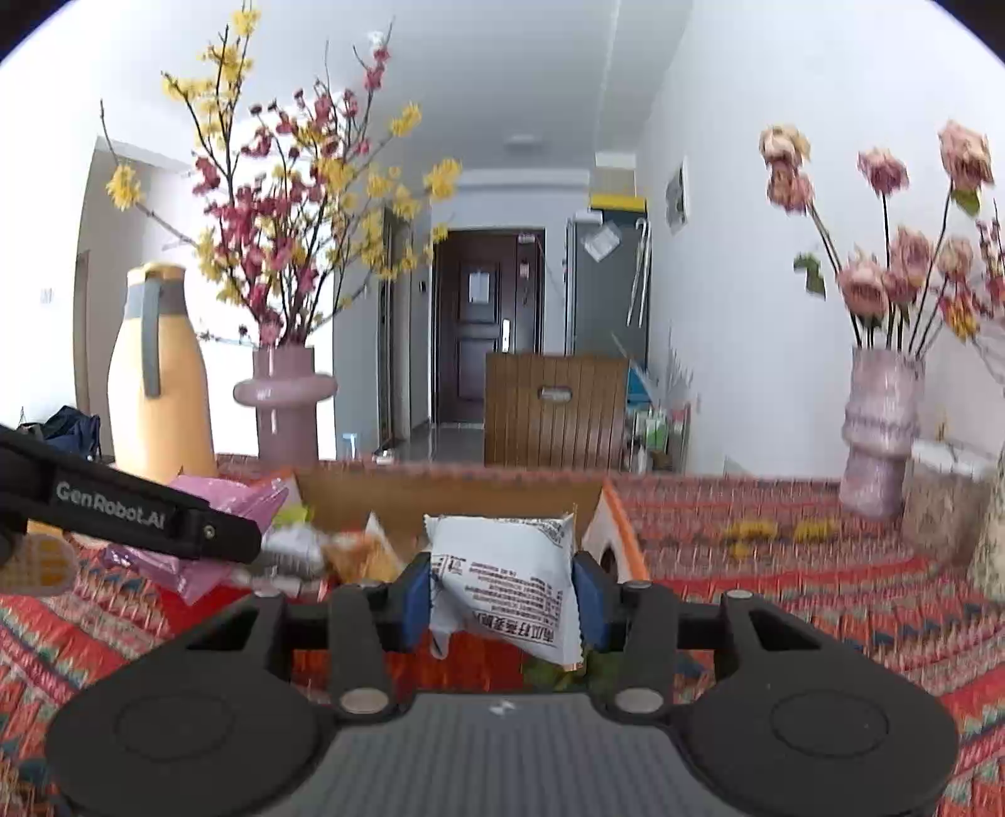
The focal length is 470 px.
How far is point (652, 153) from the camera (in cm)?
250.8
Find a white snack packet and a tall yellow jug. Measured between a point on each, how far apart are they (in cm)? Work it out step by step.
White snack packet: at (500, 574), depth: about 12.9 cm
Tall yellow jug: at (158, 401), depth: about 40.9 cm
Difference across the image: about 39.0 cm
Depth difference = 40.9 - 12.9 = 28.0 cm
Distance = sqrt(difference across the image^2 + depth difference^2) = sqrt(39.0^2 + 28.0^2) = 48.0 cm
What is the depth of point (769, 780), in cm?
3.6
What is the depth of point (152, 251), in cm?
261.4
